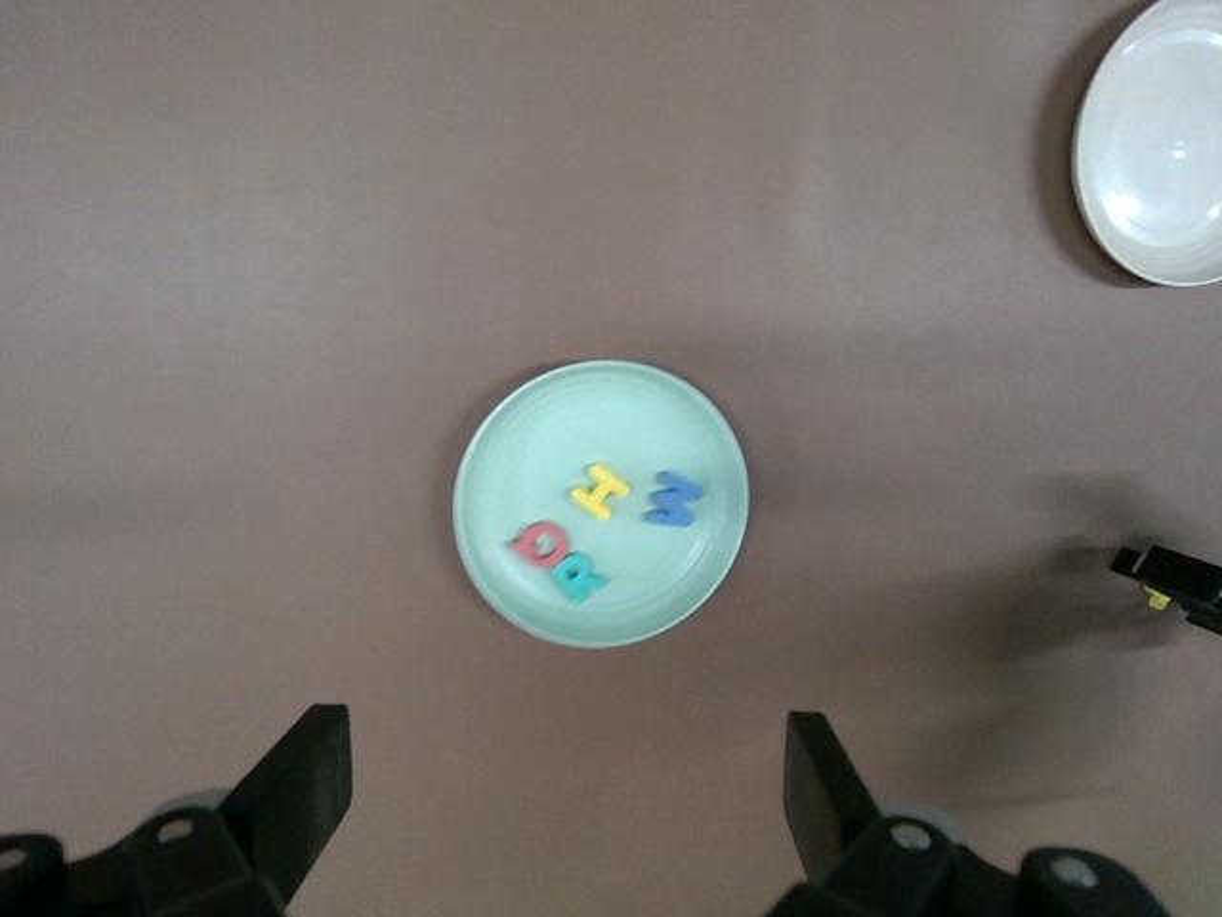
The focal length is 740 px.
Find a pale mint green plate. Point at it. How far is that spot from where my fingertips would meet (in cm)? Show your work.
Where the fingertips would meet: at (570, 746), depth ~ 16.4 cm
Pale mint green plate: at (631, 419), depth ~ 51.3 cm
Forward = object depth - fingertip depth = 51.3 - 16.4 = 34.9 cm
Right of the fingertips ~ 2.0 cm
Down from the fingertips ~ -9.5 cm
Straight-line distance = sqrt(forward**2 + right**2 + down**2) = sqrt(34.9**2 + 2.0**2 + (-9.5)**2) = 36.2 cm
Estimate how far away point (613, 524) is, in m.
0.526
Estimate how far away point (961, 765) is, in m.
0.623
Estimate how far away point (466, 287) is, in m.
0.483
